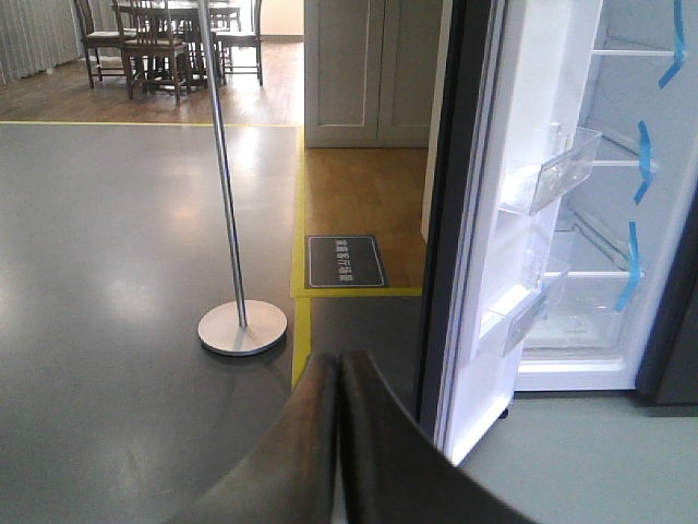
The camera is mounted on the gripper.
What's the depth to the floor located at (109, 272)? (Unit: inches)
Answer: Somewhere near 80.9 in.
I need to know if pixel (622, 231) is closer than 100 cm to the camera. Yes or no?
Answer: no
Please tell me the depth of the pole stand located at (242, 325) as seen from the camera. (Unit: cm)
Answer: Somewhere near 166.7 cm.
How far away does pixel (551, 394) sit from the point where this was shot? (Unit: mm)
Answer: Close to 1452 mm.
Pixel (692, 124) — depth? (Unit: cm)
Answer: I'd estimate 117.3 cm.
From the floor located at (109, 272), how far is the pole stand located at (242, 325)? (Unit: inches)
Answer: roughly 27.6 in
